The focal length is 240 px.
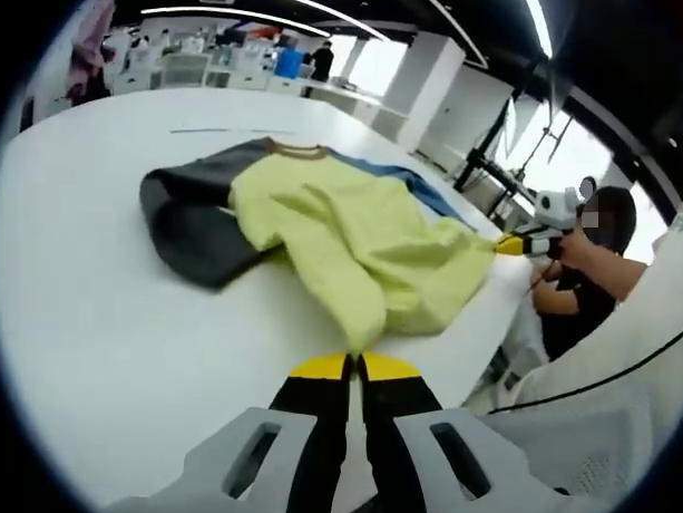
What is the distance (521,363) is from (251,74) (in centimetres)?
275.5

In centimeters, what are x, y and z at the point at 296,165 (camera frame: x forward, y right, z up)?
(35.8, -7.3, 14.6)

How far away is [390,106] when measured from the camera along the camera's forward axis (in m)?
3.65

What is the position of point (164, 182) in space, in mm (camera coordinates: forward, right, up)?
(179, -179, 73)

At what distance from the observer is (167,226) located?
0.17 metres

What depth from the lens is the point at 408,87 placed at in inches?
128.28

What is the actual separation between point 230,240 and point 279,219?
2.15 inches

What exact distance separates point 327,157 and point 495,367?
0.96 m

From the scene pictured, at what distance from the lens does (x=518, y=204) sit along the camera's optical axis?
5.020 ft

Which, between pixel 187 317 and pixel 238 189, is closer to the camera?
pixel 187 317

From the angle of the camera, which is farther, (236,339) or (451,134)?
(451,134)

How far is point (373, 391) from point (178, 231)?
0.668ft

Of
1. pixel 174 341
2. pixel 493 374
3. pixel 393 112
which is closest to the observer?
pixel 174 341

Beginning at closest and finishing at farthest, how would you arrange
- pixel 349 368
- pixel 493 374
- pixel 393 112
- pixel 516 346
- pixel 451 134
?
1. pixel 349 368
2. pixel 516 346
3. pixel 493 374
4. pixel 393 112
5. pixel 451 134

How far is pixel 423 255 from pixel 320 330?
12.9cm

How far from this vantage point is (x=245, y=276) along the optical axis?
188mm

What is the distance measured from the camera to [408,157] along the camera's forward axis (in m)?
0.70

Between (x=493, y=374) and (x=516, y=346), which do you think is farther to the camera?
(x=493, y=374)

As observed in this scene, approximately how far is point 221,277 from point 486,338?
286 mm

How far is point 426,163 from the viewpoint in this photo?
4.17 metres

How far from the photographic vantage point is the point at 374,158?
54.3 centimetres

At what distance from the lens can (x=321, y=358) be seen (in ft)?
0.35

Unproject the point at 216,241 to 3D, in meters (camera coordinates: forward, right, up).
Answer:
(0.197, -0.115, 0.014)
